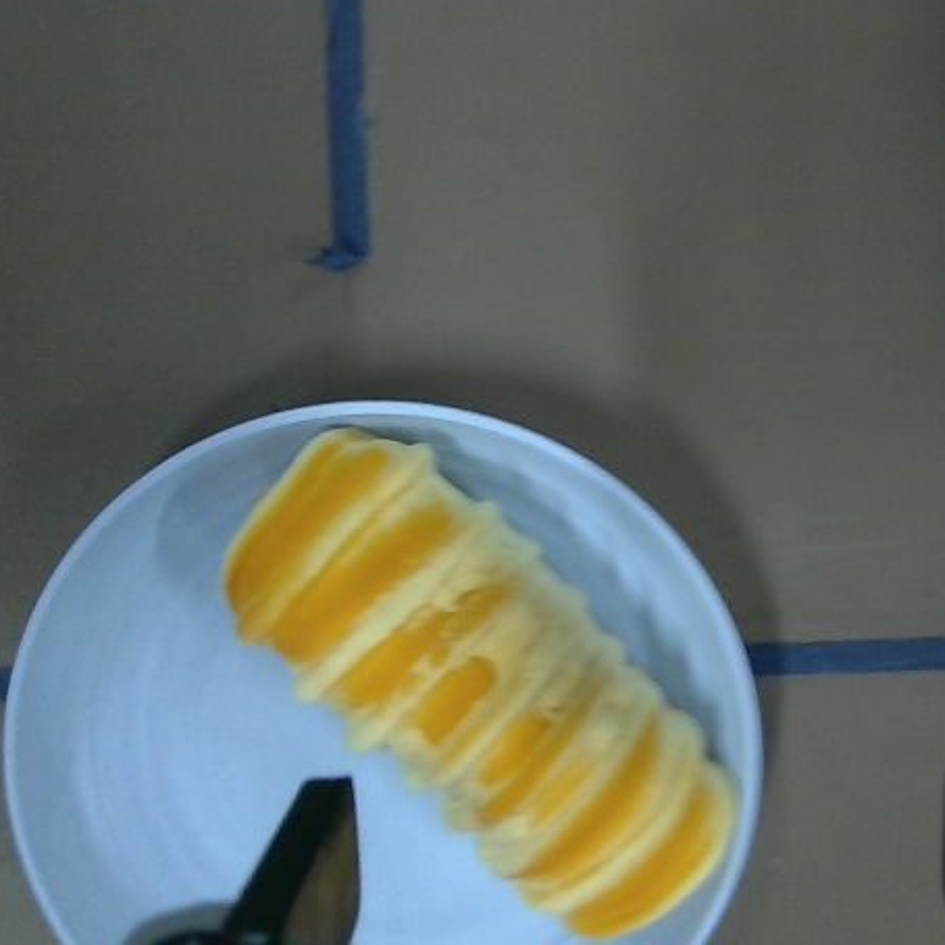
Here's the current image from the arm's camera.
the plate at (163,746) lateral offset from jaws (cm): left: 12.8
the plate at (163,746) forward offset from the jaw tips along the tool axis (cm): 11.0
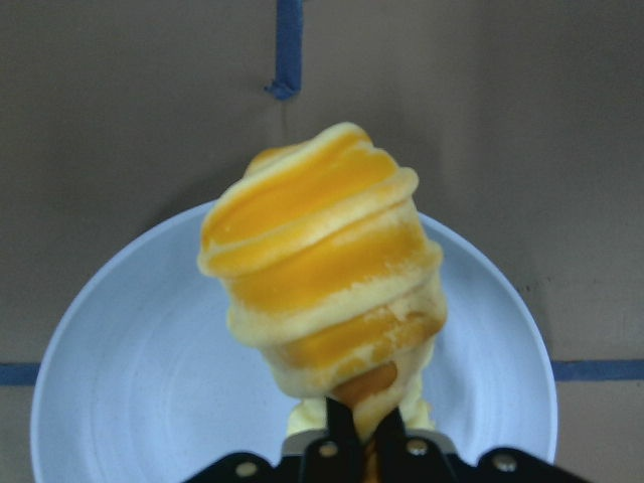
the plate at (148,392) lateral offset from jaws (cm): left: 8.4
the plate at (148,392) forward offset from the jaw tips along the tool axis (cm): 3.0
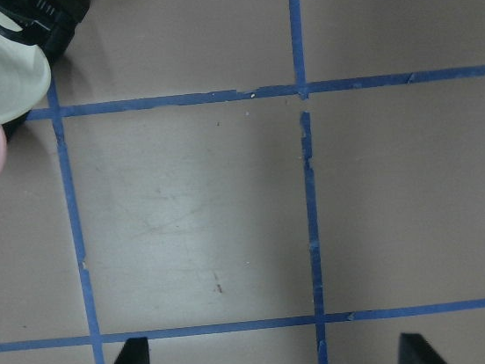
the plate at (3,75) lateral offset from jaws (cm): left: 21.1
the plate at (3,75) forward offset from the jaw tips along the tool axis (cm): 19.6
